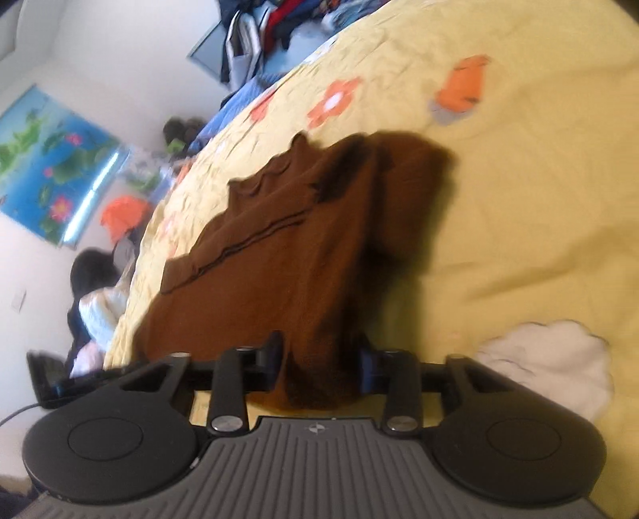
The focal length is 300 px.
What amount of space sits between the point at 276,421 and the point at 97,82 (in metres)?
3.596

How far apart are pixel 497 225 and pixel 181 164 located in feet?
3.658

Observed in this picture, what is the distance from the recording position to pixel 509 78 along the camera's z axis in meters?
0.161

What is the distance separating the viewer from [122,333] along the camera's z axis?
2.153 ft

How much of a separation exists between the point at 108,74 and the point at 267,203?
3298mm

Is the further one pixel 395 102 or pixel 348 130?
pixel 348 130

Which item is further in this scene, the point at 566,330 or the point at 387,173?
the point at 387,173

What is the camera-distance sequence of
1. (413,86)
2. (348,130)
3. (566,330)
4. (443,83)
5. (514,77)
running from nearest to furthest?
(566,330)
(514,77)
(443,83)
(413,86)
(348,130)

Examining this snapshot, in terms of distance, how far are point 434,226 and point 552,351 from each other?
0.313 feet

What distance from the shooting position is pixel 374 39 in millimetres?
372

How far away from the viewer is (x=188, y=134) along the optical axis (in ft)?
8.245

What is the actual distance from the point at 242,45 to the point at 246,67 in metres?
0.169

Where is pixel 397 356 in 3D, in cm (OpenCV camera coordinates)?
(2.6, 2.8, 8.9)

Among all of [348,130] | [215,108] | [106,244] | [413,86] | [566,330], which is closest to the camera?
[566,330]

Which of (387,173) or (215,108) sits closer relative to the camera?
(387,173)

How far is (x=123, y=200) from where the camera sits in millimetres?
1488

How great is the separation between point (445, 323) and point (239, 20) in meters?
2.084

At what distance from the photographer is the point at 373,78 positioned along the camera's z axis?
1.014 feet

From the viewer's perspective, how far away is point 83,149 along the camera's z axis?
6.222ft

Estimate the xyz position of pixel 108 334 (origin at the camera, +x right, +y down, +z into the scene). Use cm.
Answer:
(-68.1, 22.0, 78.3)

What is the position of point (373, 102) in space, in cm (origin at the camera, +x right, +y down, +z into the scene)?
(6.2, -17.8, 28.2)

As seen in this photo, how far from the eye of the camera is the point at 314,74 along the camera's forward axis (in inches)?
18.77

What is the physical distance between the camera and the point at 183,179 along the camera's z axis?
881mm
